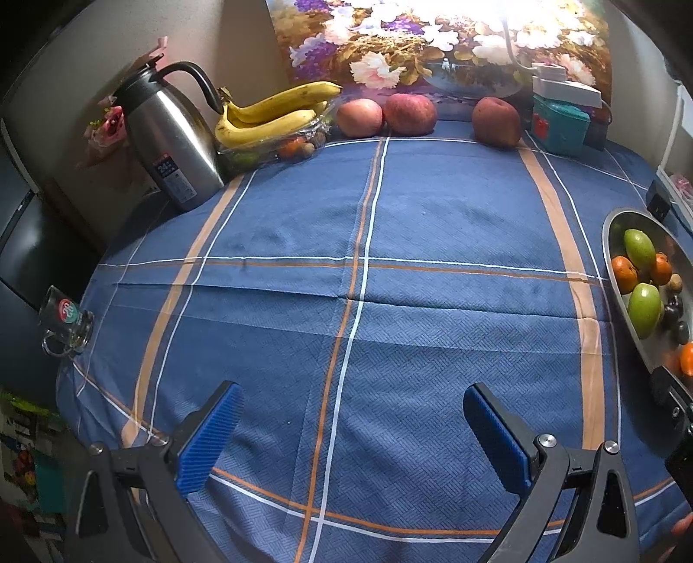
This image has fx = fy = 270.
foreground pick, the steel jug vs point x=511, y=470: Point x=511, y=470.
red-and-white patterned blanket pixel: No red-and-white patterned blanket visible.
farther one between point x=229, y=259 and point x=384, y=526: Point x=229, y=259.
